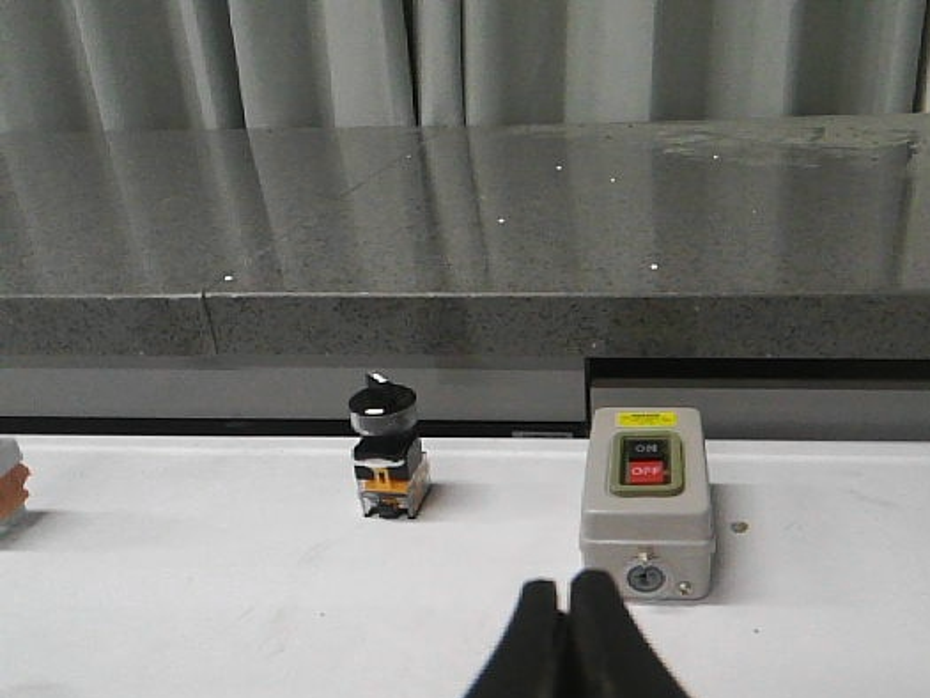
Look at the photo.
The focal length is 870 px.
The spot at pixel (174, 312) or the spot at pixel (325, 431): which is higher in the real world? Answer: the spot at pixel (174, 312)
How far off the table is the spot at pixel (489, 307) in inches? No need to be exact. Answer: 3 inches
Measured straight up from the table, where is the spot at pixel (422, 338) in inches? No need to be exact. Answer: 3 inches
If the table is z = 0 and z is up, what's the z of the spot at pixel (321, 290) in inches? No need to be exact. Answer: 4 inches
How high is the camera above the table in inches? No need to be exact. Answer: 10 inches
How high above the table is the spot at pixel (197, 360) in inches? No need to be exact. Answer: 2 inches
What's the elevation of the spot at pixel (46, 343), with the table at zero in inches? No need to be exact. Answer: 3 inches
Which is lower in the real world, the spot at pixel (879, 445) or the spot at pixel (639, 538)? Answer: the spot at pixel (879, 445)
